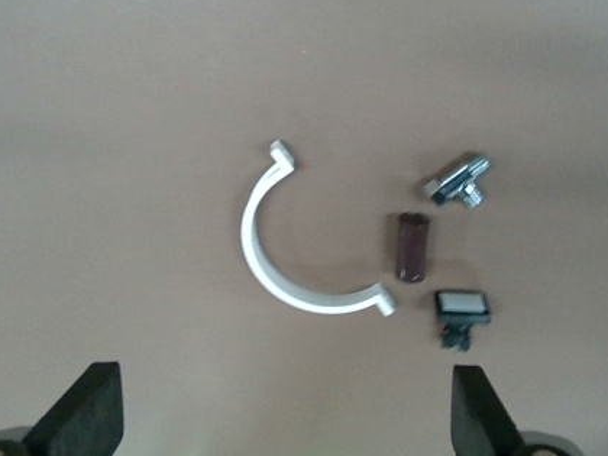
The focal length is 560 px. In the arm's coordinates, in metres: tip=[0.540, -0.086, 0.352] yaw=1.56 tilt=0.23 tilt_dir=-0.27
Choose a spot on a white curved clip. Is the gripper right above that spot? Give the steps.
White curved clip: at (298, 297)
Spot straight below the gripper: (333, 129)
Offset right in the picture ≈ -0.036 m
Offset up in the picture ≈ -0.165 m
Picture right, in the arm's axes = (cos(yaw), sin(yaw)) = (cos(1.56), sin(1.56)) = (0.011, 1.000)
Picture up, in the arm's axes = (-sin(yaw), cos(yaw)) = (-1.000, 0.011)
Move = offset right × picture right + offset up × picture up = -0.036 × (0.011, 1.000) + (-0.165) × (-1.000, 0.011) = (0.165, -0.038) m
New position = tip + move = (0.540, -0.086) + (0.165, -0.038) = (0.705, -0.124) m
Distance to move = √(0.165² + (-0.038)²) = 0.169 m
Lined up (within 0.02 m)? 0.169 ≥ 0.02, so no
